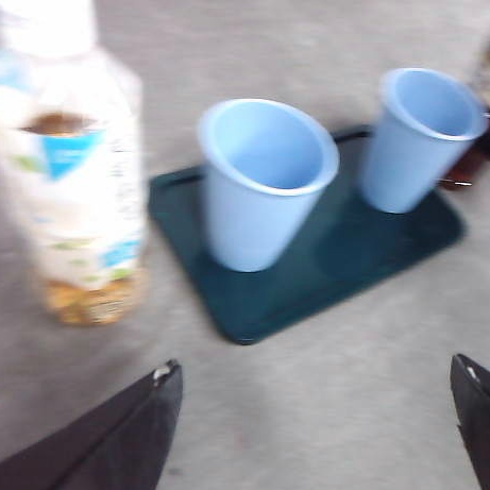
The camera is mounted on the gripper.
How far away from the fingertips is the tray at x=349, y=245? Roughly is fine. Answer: Roughly 12 in
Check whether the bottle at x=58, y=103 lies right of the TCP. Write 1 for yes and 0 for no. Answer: 0
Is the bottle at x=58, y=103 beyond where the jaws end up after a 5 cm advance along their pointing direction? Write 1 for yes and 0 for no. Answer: 1
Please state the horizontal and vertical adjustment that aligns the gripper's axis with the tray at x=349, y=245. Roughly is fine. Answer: 1 in to the right; 3 in down
